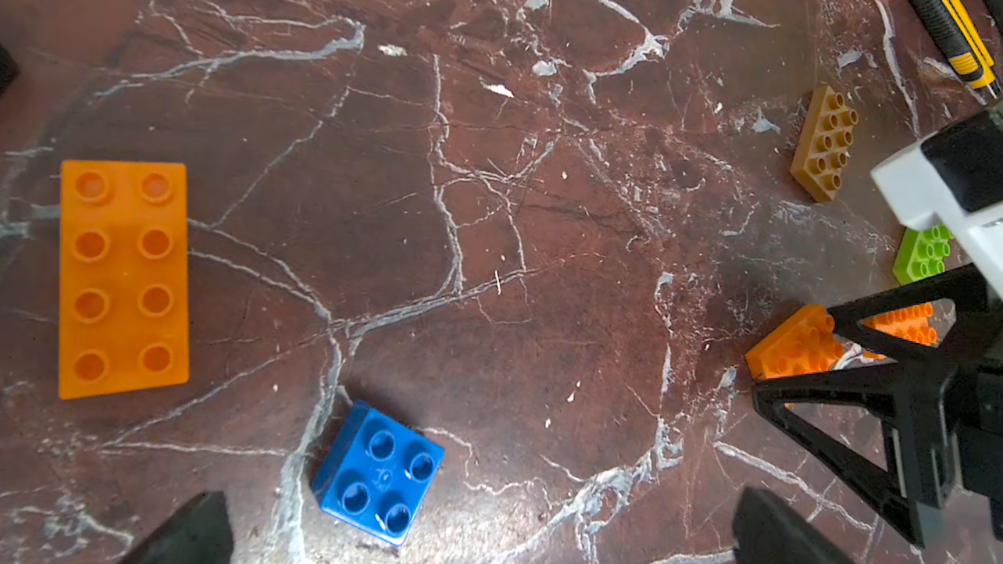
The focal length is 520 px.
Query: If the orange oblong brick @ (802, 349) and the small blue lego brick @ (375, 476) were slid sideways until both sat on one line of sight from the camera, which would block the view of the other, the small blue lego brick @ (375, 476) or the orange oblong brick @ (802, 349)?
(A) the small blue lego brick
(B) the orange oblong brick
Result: (A)
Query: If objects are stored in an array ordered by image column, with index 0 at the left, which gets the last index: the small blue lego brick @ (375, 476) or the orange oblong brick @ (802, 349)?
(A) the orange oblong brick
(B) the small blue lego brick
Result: (A)
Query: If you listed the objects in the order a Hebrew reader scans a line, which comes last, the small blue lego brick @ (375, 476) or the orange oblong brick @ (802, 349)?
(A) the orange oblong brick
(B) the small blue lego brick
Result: (B)
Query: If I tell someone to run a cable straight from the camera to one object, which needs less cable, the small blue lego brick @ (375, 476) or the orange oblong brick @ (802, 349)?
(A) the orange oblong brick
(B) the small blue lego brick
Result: (B)
